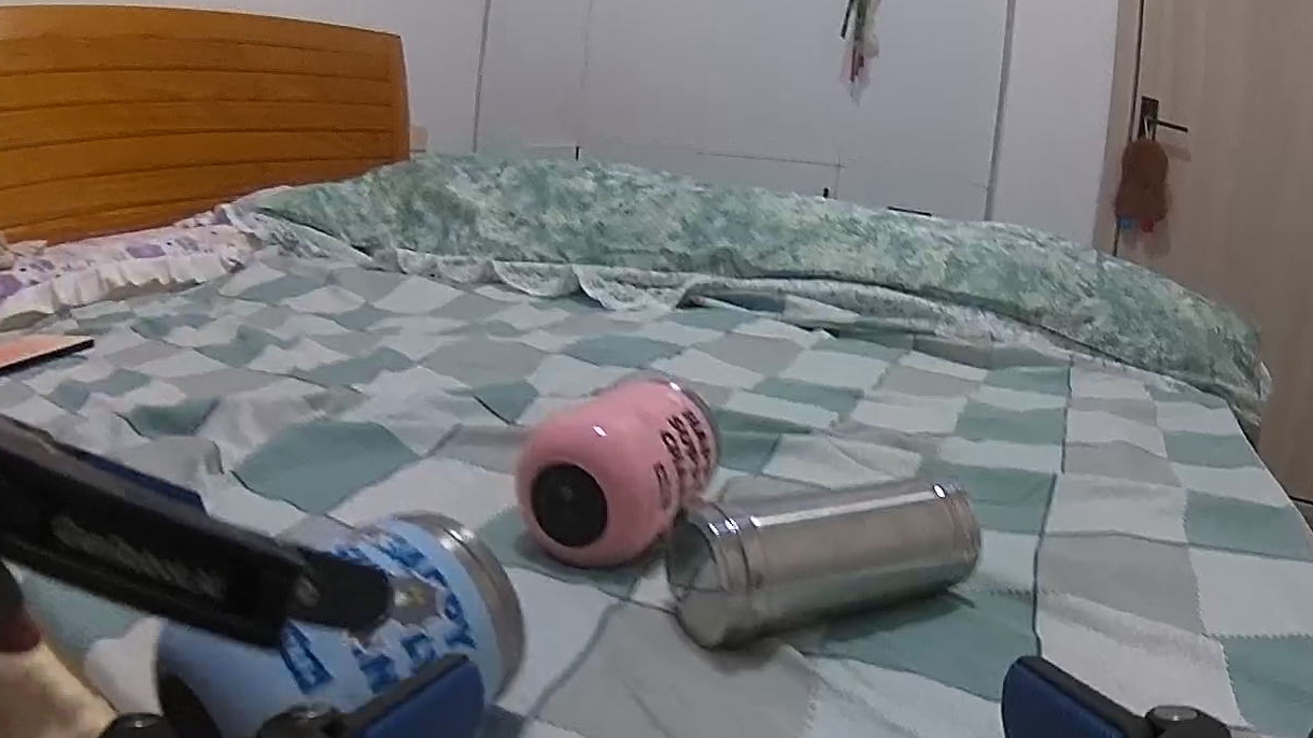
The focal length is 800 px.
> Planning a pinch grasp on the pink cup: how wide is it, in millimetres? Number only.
81
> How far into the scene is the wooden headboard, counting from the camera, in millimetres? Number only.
1230
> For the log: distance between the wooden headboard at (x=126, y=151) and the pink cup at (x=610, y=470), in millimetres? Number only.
1685
